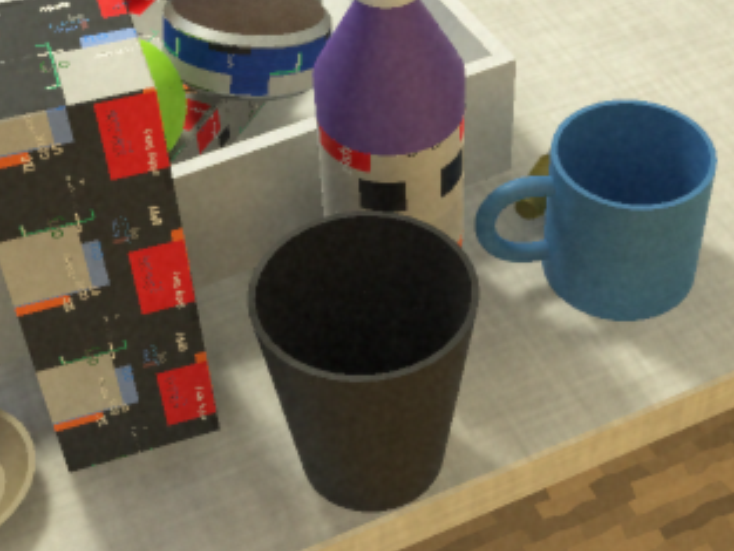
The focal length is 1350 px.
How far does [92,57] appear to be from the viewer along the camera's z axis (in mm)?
488

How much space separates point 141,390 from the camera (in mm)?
582

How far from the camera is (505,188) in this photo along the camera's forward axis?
626 millimetres

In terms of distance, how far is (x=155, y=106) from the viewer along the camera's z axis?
0.48 m

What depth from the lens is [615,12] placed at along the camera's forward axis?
2.708 feet

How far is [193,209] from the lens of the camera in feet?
2.11

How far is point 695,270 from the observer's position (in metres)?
0.66

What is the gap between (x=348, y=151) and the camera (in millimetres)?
578

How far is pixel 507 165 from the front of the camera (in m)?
0.73
